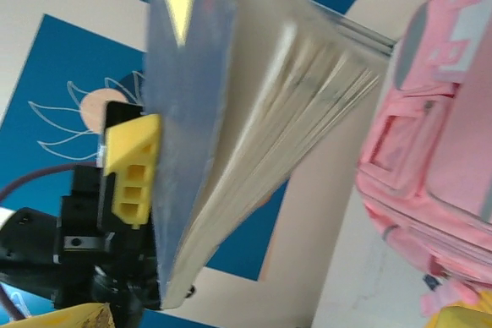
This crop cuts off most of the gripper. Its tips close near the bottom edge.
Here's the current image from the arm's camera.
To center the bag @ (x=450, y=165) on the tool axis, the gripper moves 0.147 m right and 0.023 m down.
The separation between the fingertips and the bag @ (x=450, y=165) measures 0.243 m.
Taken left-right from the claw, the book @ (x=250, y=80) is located 0.007 m left.
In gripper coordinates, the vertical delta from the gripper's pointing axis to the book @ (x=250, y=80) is 0.061 m up.
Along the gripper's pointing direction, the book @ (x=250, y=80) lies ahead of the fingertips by 0.026 m.
